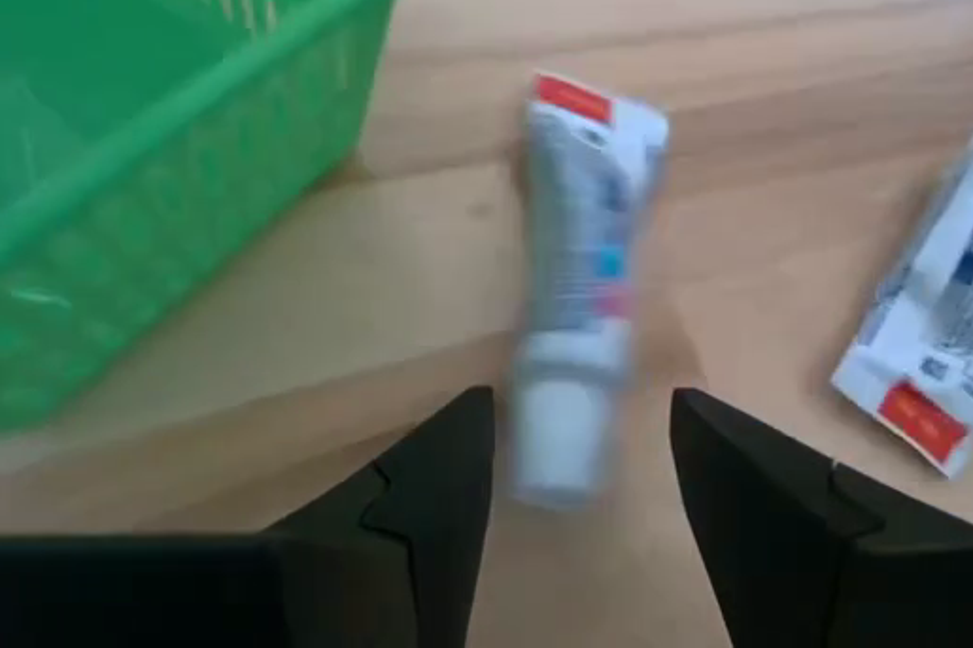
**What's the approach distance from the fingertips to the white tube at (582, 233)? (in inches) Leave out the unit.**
0.9

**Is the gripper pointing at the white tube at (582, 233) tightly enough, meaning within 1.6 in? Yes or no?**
Yes

